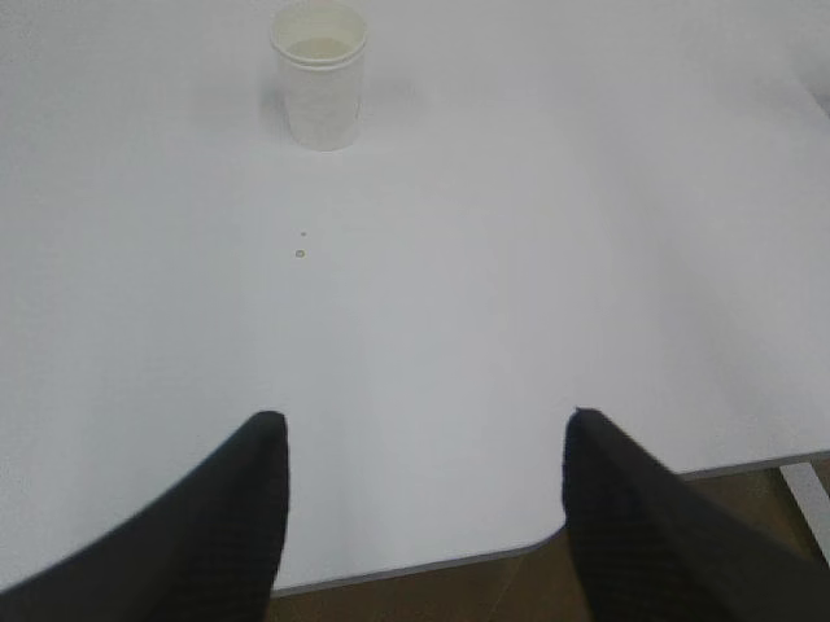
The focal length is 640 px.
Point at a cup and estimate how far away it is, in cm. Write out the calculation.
Pixel: (319, 75)
Endpoints: (278, 75), (362, 75)
Apparent size = 362 − 278 = 84 px
Real size ≈ 5.9 cm
Depth = focal length × real size ÷ apparent size = 640 × 5.9 ÷ 84 = 45.0 cm
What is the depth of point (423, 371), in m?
0.387
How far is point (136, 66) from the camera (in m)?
0.541
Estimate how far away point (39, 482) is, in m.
0.333
